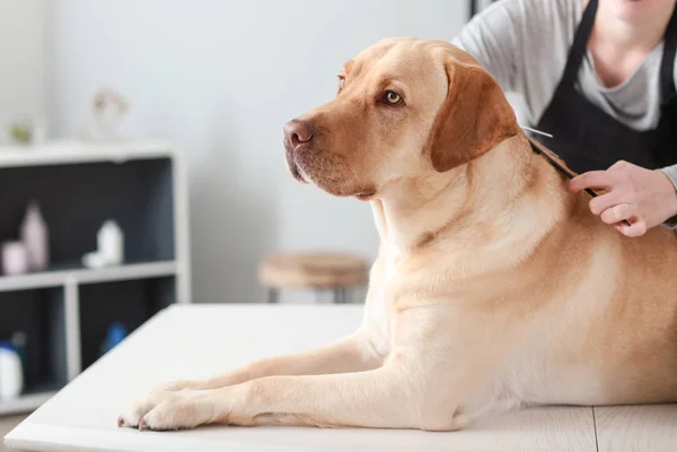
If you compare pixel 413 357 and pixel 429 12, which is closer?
pixel 413 357

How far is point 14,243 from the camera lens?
3.67 m

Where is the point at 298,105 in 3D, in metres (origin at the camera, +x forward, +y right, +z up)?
(4.20, -0.19, 0.57)

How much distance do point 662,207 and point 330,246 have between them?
292 centimetres

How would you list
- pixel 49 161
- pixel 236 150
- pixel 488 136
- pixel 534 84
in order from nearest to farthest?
pixel 488 136 < pixel 534 84 < pixel 49 161 < pixel 236 150

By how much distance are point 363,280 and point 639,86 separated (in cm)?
197

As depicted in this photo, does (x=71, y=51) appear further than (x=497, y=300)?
Yes

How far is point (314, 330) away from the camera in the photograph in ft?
6.21

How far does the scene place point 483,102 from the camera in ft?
4.30

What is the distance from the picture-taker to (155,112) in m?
4.38

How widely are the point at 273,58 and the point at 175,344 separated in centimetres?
263

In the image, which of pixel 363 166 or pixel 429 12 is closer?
pixel 363 166

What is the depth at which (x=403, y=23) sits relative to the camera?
13.3 ft

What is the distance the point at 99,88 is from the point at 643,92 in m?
2.98

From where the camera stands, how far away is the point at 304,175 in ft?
4.40

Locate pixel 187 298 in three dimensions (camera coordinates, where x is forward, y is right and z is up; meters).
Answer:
(4.02, -0.68, -0.33)

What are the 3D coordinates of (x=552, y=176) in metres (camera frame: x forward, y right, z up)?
(1.43, 0.34, 0.08)

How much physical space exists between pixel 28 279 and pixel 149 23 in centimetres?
143

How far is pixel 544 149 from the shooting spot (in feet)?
4.83

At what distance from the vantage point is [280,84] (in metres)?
4.21

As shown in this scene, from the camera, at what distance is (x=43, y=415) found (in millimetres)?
1354

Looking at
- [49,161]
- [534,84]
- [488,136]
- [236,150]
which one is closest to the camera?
[488,136]

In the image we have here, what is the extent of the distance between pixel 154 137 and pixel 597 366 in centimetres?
337
